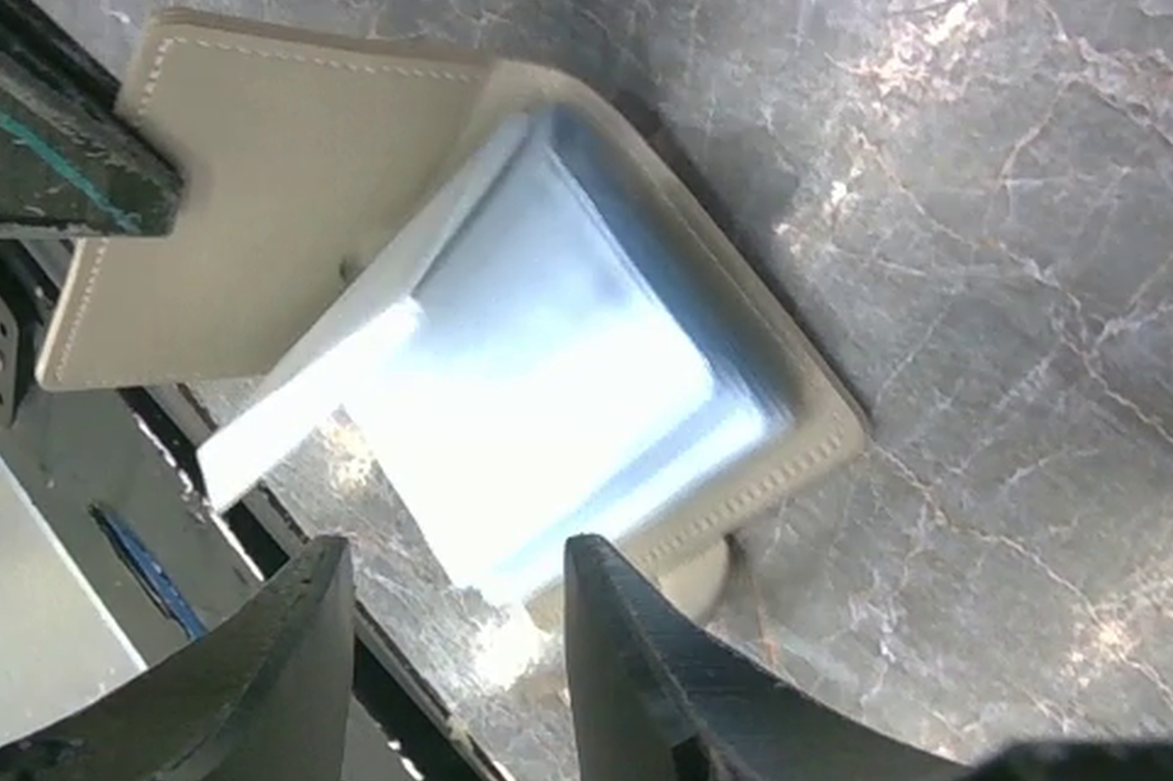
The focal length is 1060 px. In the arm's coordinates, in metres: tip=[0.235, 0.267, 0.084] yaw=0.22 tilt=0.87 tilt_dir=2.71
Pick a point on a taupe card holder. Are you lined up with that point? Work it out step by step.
Taupe card holder: at (310, 125)
Spot straight below the gripper: (684, 435)
Error right in the picture: about -0.056 m
Error up in the picture: about 0.052 m
Picture right, in the arm's axes = (cos(yaw), sin(yaw)) = (cos(0.22), sin(0.22)) = (0.976, 0.218)
Picture up, in the arm's axes = (-sin(yaw), cos(yaw)) = (-0.218, 0.976)
Move = error right * picture right + error up * picture up = -0.056 * (0.976, 0.218) + 0.052 * (-0.218, 0.976) = (-0.066, 0.039) m
Goal = tip + move = (0.235, 0.267) + (-0.066, 0.039) = (0.169, 0.306) m
Length of the move = sqrt((-0.066)^2 + 0.039^2) = 0.077 m
Lined up (within 0.02 m)? 0.077 >= 0.02, so no
